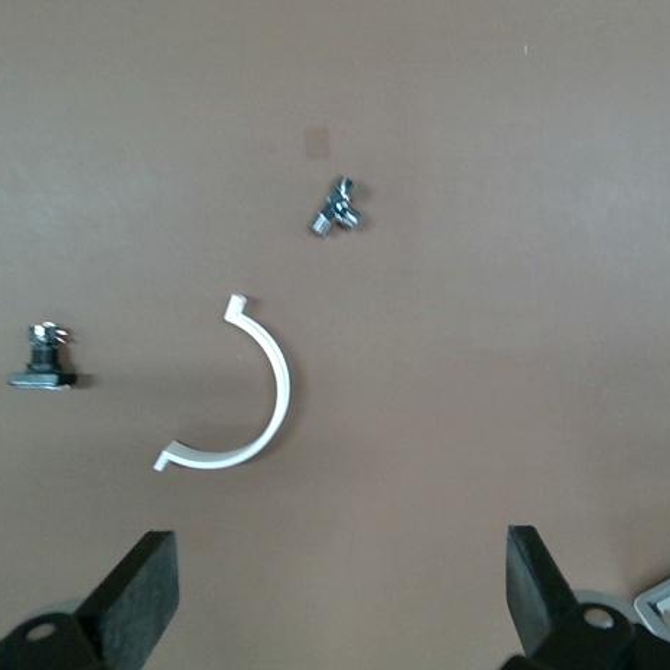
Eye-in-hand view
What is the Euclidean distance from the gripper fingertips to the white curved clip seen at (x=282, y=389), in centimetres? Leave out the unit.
39.5

